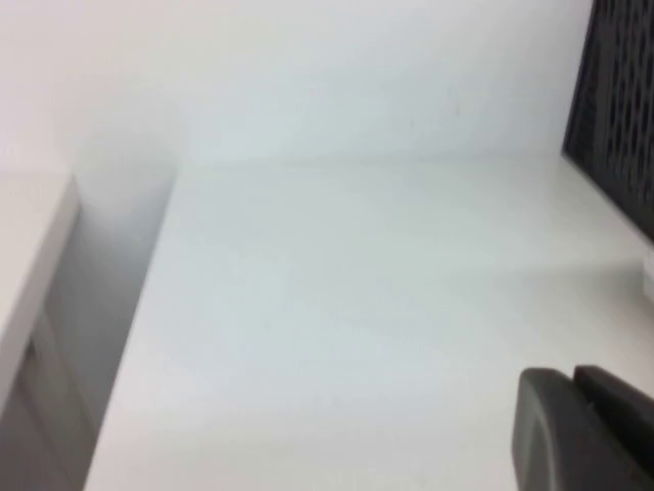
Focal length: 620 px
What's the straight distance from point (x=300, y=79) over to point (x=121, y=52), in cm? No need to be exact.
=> Around 16 cm.
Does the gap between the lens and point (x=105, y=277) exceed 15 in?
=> Yes.
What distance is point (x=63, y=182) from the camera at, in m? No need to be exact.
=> The camera is 0.58 m from point (x=63, y=182).
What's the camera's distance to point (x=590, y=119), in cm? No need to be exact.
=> Maybe 55 cm.
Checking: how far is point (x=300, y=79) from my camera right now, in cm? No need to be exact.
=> 56 cm.
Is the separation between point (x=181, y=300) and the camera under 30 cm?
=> No.
